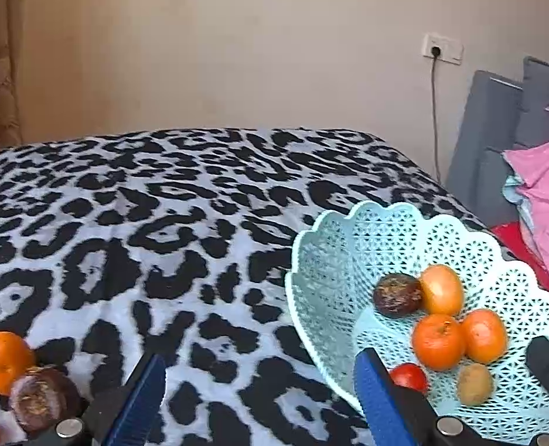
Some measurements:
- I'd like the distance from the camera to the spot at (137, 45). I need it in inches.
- Looks like 40.2 in.
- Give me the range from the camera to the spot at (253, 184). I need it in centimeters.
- Around 39.7 cm.
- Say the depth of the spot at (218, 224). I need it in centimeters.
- 32.5 cm.
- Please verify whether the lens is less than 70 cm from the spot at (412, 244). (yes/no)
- Yes
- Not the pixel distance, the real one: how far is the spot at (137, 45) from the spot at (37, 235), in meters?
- 0.980 m or so.
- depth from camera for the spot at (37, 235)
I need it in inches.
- About 11.0 in from the camera.
